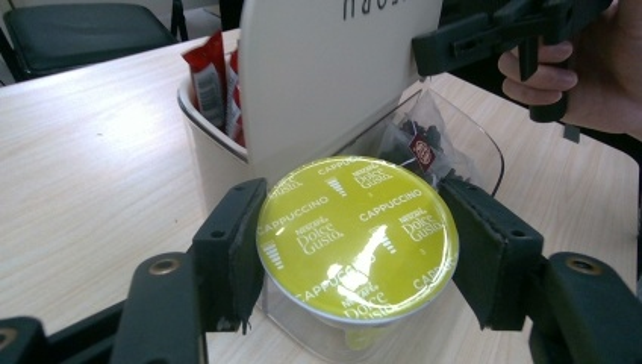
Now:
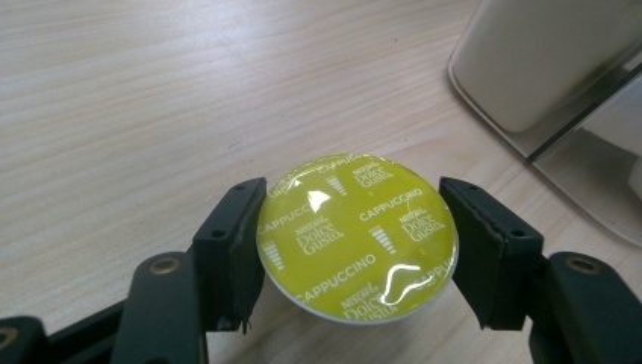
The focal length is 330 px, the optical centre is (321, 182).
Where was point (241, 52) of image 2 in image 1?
[39, 275]
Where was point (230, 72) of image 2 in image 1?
[25, 299]
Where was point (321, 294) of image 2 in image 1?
moved
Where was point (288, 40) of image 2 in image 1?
[86, 249]
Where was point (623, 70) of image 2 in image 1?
hidden
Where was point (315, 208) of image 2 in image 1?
moved
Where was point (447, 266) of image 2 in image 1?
on the gripper
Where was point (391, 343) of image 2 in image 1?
out of view
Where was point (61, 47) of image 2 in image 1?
out of view
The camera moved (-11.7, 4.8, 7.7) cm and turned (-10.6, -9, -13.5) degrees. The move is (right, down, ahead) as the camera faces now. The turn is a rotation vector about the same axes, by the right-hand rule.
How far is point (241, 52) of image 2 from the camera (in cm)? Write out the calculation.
In image 1: (39, 275)
Lens distortion: small
With the camera's turn undone = (39, 275) rotated by (10.6, 9, 13.5) degrees = (117, 152)
Shift in x = 117 - 241 = -124 px
Pixels from centre = 117 - 321 = -204 px
Depth = (focal length * move right - pixels from centre * move ahead) / shift = (330 * (-11.7) - (-204) * 7.7) / (-124) = (-3861 - (-1570.8)) / (-124) = -2290.2 / (-124) = 18.5 cm
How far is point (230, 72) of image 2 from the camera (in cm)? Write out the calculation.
In image 1: (25, 299)
Lens distortion: small
With the camera's turn undone = (25, 299) rotated by (10.6, 9, 13.5) degrees = (104, 169)
Shift in x = 104 - 230 = -126 px
Pixels from centre = 104 - 321 = -217 px
Depth = (focal length * move right - pixels from centre * move ahead) / shift = (330 * (-11.7) - (-217) * 7.7) / (-126) = (-3861 - (-1670.9)) / (-126) = -2190.1 / (-126) = 17.4 cm
